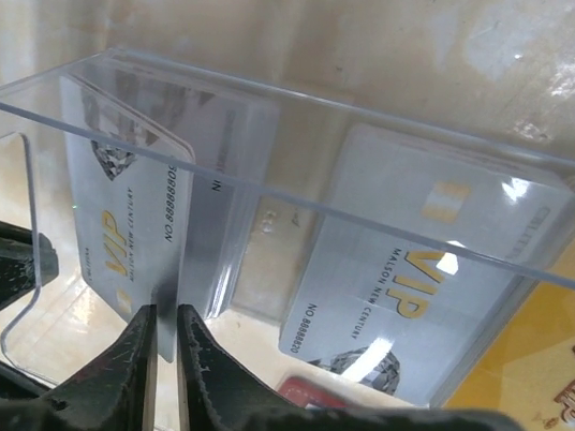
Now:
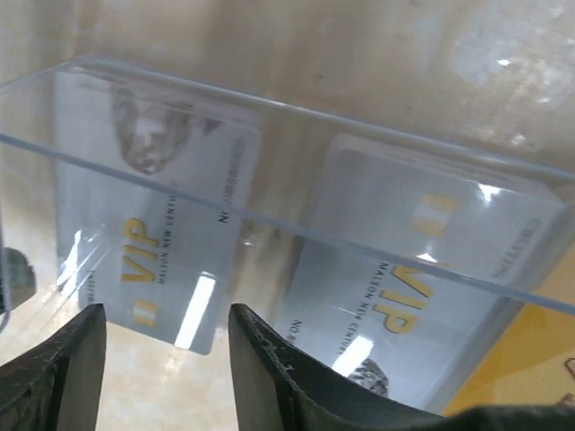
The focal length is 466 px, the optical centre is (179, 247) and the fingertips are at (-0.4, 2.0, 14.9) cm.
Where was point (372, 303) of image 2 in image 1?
[386, 288]
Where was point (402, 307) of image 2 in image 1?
[415, 292]
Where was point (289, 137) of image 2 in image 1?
[307, 126]
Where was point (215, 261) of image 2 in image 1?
[234, 246]
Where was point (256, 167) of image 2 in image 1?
[276, 155]
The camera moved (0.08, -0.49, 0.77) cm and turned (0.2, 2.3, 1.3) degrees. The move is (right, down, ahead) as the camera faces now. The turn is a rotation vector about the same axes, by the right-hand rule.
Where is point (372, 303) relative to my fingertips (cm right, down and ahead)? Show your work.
Match in image 1: (386, 288)
Lens distortion: small
Corrected for the turn = (386, 288) rotated by (-0.2, -2.3, -1.3) degrees = (365, 285)
Shift in y = 285 - 303 = -18 px
Pixels from centre = 285 - 247 = 38 px
Depth = (focal length * move down - pixels from centre * move ahead) / shift = (466 * (-0.49) - 38 * 0.77) / (-18) = (-228.34 - 29.26) / (-18) = -257.6 / (-18) = 14.3 cm
Right of the camera = (x - centre x) * depth / focal length = (372 - 179) * 14.3 / 466 = 5.9 cm
Down from the camera = (y - centre y) * depth / focal length = (303 - 247) * 14.3 / 466 = 1.7 cm
Offset = (right, down, depth) - fingertips = (5.9, 1.7, 14.3) - (-0.4, 2.0, 14.9) = (6.3, -0.3, -0.6) cm
Between the fingers? no
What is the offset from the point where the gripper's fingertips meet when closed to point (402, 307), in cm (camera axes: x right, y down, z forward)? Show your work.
Match in image 1: (415, 292)
Lens distortion: small
Corrected for the turn = (415, 292) rotated by (-0.2, -2.3, -1.3) degrees = (393, 288)
Shift in y = 288 - 307 = -19 px
Pixels from centre = 288 - 247 = 41 px
Depth = (focal length * move down - pixels from centre * move ahead) / shift = (466 * (-0.49) - 41 * 0.77) / (-19) = (-228.34 - 31.57) / (-19) = -259.91 / (-19) = 13.7 cm
Right of the camera = (x - centre x) * depth / focal length = (402 - 179) * 13.7 / 466 = 6.6 cm
Down from the camera = (y - centre y) * depth / focal length = (307 - 247) * 13.7 / 466 = 1.8 cm
Offset = (right, down, depth) - fingertips = (6.6, 1.8, 13.7) - (-0.4, 2.0, 14.9) = (7.0, -0.2, -1.2) cm
Between the fingers? no
